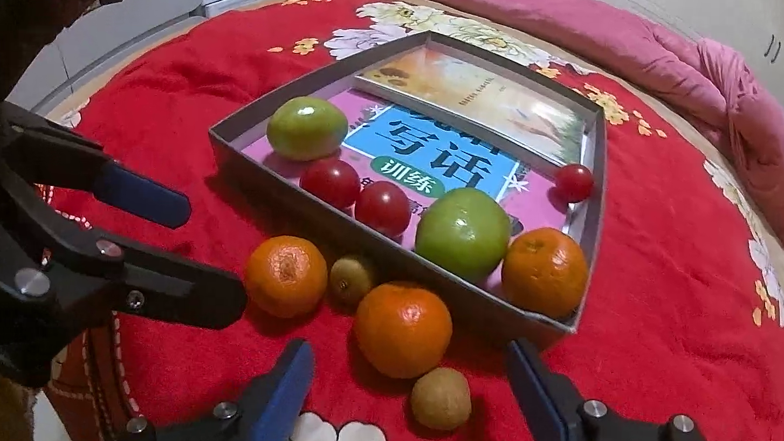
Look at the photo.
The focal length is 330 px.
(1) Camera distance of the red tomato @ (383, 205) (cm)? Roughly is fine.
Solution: 16 cm.
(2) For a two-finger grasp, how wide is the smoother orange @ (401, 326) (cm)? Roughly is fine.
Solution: It measures about 4 cm.
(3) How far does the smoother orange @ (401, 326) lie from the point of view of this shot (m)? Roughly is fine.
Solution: Depth: 0.12 m.
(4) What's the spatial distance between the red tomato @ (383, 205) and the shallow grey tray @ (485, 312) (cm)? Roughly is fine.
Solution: 7 cm or so.
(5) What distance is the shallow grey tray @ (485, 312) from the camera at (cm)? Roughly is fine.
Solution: 14 cm or so.
